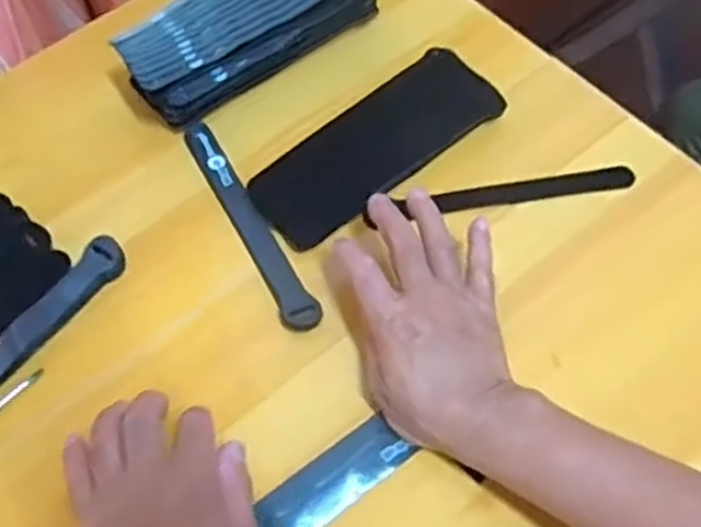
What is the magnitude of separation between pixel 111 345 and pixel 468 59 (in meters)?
0.352

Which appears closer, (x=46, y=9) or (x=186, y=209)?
(x=186, y=209)

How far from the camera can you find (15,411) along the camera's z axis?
52.0 cm

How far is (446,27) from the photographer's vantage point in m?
0.656

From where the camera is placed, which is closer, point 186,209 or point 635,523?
point 635,523

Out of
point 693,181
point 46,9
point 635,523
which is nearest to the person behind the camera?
point 635,523

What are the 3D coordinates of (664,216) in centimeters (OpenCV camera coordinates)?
(22.7, -3.4, 58.6)

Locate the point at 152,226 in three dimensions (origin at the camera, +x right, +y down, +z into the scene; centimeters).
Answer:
(-14.6, -2.7, 58.6)

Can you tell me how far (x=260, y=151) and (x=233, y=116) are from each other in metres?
0.042

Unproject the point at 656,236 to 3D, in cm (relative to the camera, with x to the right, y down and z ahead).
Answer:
(22.2, -2.0, 58.8)

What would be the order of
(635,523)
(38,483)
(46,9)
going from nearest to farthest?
(635,523) < (38,483) < (46,9)

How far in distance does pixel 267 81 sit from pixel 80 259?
0.703 feet

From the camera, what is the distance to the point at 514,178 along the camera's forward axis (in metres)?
0.621

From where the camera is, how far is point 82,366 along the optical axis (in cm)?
53.3

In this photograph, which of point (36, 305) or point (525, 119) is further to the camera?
point (525, 119)

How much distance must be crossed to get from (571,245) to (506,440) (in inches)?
8.12

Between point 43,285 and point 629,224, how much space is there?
424 mm

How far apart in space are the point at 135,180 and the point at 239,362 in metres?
0.176

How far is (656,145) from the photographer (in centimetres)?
60.7

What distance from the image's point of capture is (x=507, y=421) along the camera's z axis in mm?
449

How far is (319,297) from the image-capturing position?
1.822 feet

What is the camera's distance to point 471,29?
0.657m

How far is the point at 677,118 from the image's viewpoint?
744 millimetres
